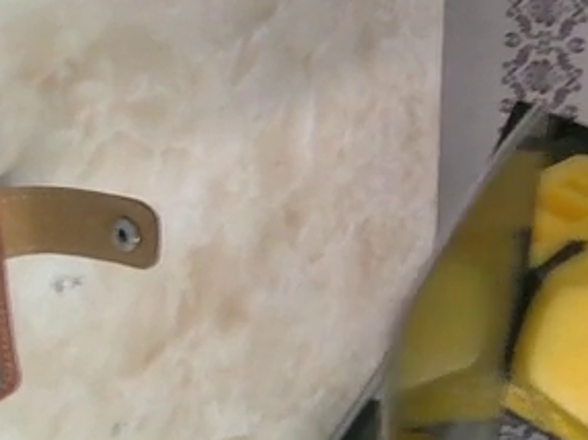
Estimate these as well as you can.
Seen from the camera, which is farther off, the spot at pixel 204,44 or the spot at pixel 535,66? spot at pixel 535,66
which is nearer, the spot at pixel 177,424 or the spot at pixel 288,282 spot at pixel 177,424
I need to know if the spot at pixel 134,31 is closer than 70 centimeters to the camera. Return a boolean. True
In terms of depth, which comes first from the camera: the spot at pixel 541,270 or the spot at pixel 554,70? spot at pixel 541,270
